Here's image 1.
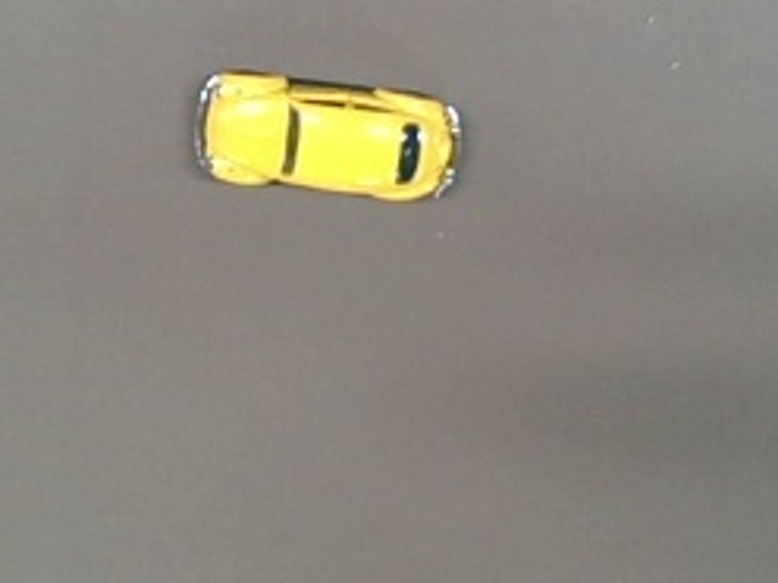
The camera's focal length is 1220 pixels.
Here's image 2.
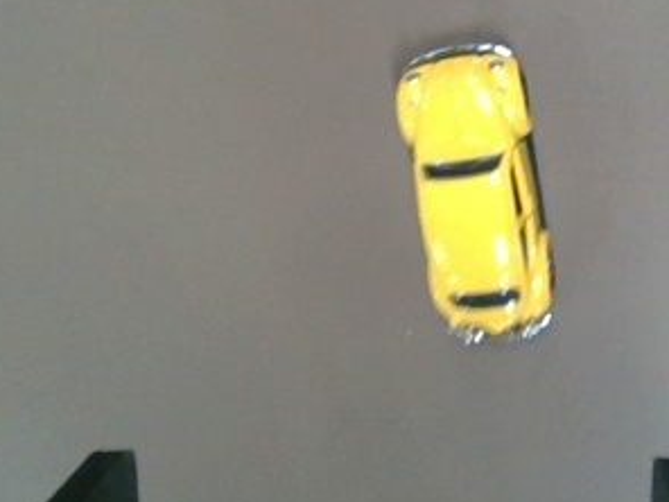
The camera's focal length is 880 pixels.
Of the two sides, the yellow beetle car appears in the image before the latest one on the left.
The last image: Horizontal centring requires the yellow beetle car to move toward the left.
